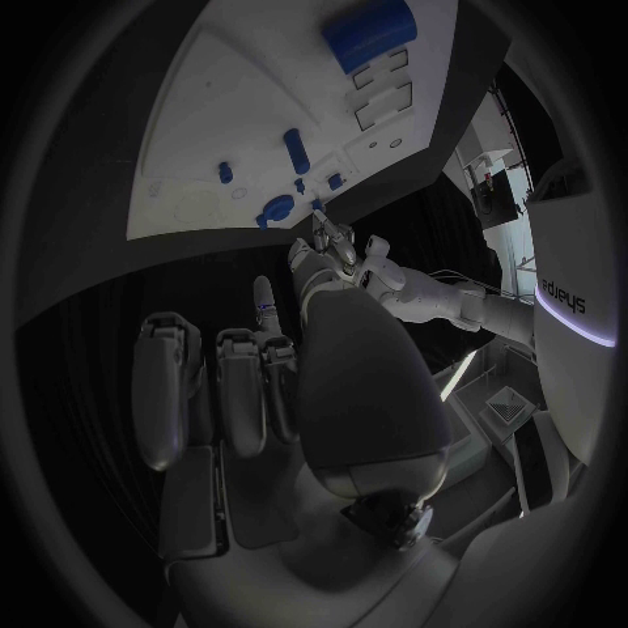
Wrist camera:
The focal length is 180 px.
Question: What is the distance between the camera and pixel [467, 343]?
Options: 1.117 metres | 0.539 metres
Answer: 1.117 metres

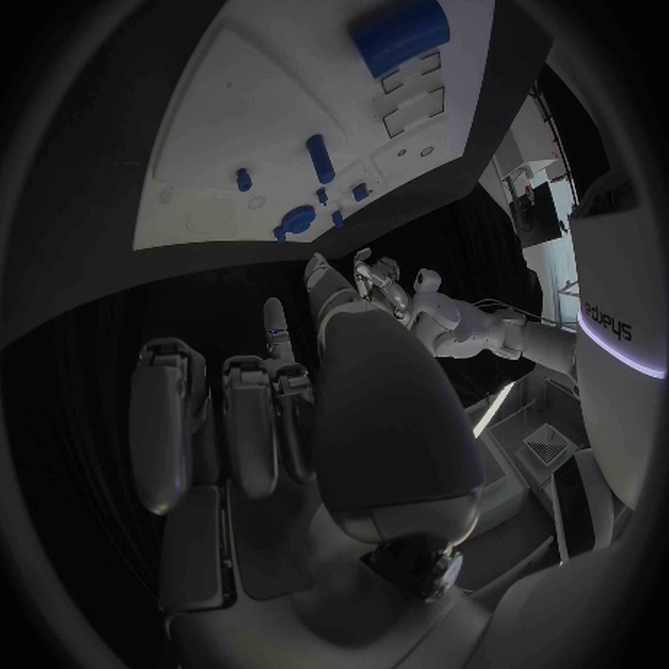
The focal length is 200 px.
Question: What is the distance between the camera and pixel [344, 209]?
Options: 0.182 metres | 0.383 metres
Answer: 0.383 metres

